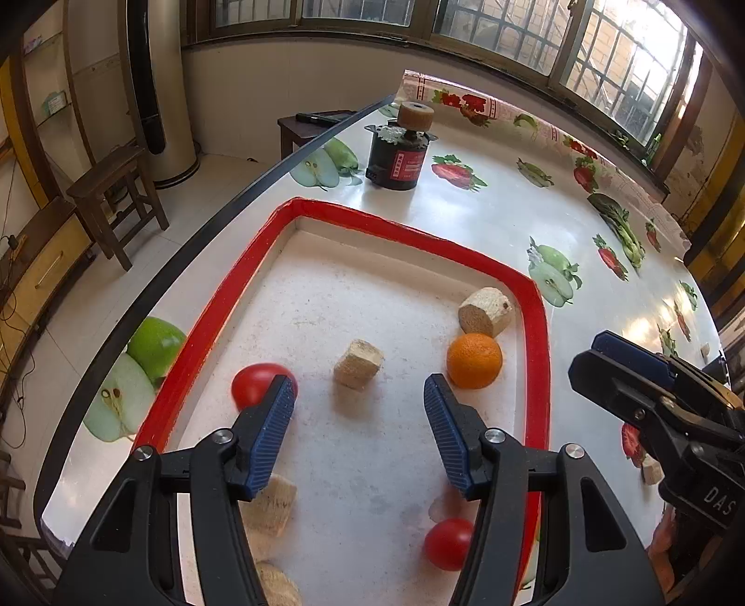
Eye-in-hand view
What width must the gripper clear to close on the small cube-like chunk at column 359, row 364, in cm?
around 2.0 cm
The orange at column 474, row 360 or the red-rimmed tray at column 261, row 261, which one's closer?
the orange
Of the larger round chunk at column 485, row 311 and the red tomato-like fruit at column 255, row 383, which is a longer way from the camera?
the larger round chunk
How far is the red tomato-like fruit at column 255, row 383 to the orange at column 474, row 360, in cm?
around 11.5 cm
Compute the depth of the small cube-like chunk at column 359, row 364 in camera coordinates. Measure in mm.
around 143 mm
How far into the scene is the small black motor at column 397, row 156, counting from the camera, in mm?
around 248 mm
